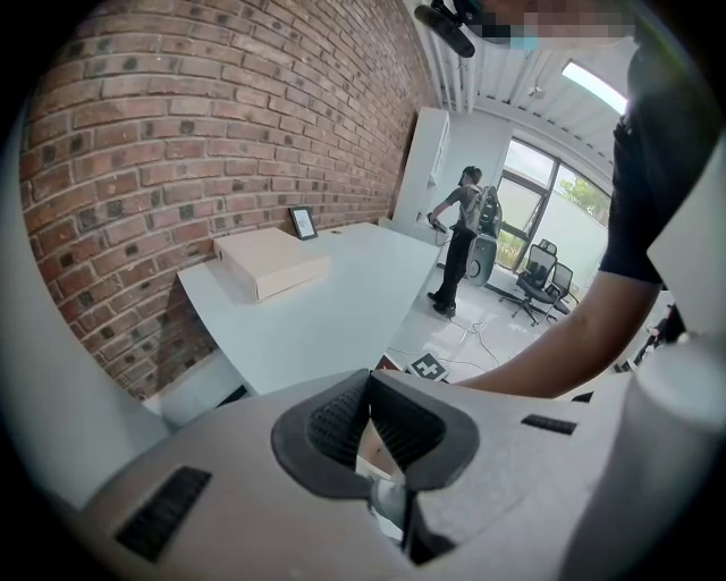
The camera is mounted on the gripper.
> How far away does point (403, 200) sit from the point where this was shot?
159.8 cm
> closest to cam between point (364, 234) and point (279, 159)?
Point (279, 159)
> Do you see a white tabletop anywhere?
Yes
